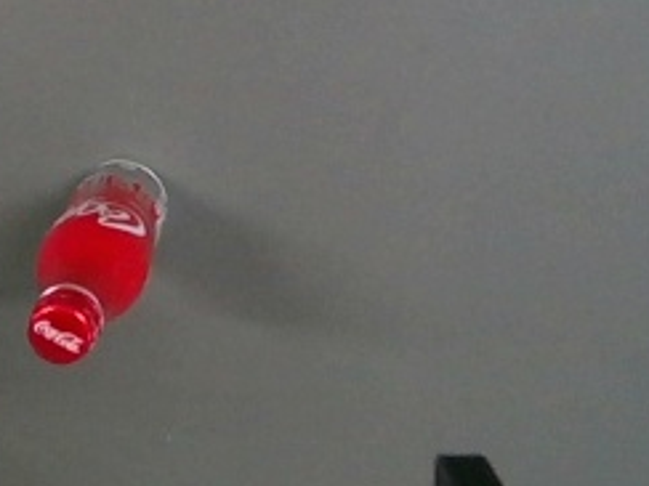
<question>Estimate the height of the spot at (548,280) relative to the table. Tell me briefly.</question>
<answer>It's 0 mm up.</answer>
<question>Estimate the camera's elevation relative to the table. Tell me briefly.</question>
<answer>The camera is at 575 mm.</answer>
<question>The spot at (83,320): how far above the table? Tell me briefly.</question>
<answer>It's 186 mm up.</answer>
